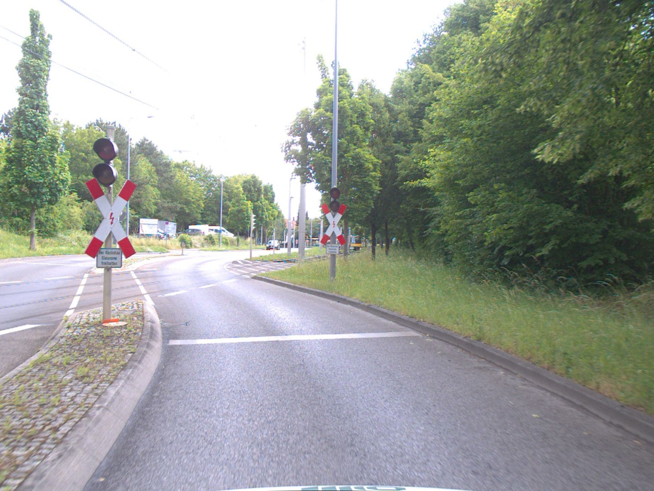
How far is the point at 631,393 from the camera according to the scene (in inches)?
230

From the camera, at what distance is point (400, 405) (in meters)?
6.25

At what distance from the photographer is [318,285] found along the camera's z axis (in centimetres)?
1957

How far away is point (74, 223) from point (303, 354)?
53.4 metres

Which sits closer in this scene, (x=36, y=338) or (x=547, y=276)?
(x=36, y=338)

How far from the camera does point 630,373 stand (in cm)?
615

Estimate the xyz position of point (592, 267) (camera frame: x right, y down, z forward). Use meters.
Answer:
(6.71, 0.53, 16.76)

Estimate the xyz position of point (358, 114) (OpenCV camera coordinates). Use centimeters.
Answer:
(141, -555, 2939)

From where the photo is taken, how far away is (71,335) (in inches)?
376

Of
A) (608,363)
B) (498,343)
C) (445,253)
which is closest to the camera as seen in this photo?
(608,363)

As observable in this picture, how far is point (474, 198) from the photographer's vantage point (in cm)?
1919

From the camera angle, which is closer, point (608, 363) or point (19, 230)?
point (608, 363)

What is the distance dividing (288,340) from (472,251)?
13.6 metres

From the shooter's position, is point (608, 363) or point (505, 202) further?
point (505, 202)

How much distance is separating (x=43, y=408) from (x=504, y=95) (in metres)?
13.7

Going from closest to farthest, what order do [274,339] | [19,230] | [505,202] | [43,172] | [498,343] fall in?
1. [498,343]
2. [274,339]
3. [505,202]
4. [43,172]
5. [19,230]

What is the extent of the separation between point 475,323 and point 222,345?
150 inches

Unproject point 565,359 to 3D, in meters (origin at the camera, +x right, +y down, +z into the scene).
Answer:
(2.63, 1.20, 7.30)

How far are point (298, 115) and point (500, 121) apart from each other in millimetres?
14715

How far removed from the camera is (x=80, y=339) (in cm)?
942

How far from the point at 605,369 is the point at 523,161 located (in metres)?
9.48

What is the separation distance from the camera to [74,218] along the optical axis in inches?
2145

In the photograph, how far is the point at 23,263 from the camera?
30.7 metres
